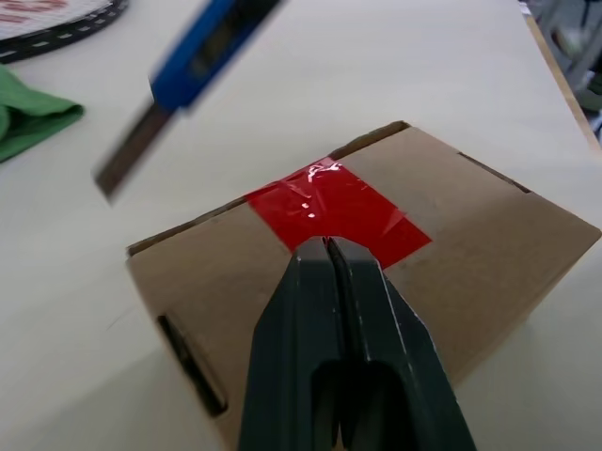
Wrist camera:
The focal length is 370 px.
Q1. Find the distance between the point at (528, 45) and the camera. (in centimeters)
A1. Around 39.9 cm.

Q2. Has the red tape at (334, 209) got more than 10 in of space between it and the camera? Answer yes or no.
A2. No.

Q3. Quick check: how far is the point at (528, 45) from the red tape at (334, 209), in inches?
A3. Around 15.9 in.

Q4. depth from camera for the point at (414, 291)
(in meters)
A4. Around 0.105 m.

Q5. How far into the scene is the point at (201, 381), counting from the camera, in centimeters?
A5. Around 8.7 cm.

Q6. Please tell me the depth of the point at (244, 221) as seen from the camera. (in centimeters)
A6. Around 12.6 cm.

